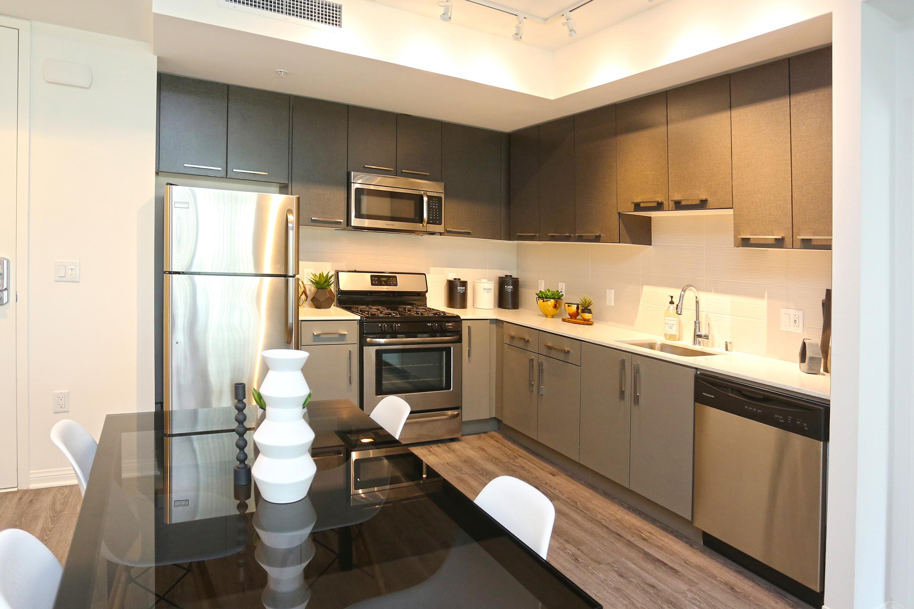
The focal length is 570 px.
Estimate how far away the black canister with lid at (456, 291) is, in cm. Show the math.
Edges: (456, 278), (456, 308)
Actual size ≈ 24.7 cm
Size in the image = 308 - 278 = 30 px
Depth = focal length · actual size / size in the image = 570 · 24.7 / 30 = 469.3 cm
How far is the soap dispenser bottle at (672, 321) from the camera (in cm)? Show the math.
Edges: (672, 295), (673, 340)
Actual size ≈ 26.5 cm
Size in the image = √((673 - 672)² + (340 - 295)²) = 45 px
Depth = focal length · actual size / size in the image = 570 · 26.5 / 45 = 335.7 cm
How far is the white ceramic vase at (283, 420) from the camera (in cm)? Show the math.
Edges: (283, 349), (283, 503)
Actual size ≈ 37.0 cm
Size in the image = 503 - 349 = 154 px
Depth = focal length · actual size / size in the image = 570 · 37.0 / 154 = 136.9 cm
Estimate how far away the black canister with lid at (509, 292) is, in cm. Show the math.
Edges: (508, 274), (508, 309)
Actual size ≈ 29.5 cm
Size in the image = 309 - 274 = 35 px
Depth = focal length · actual size / size in the image = 570 · 29.5 / 35 = 480.4 cm
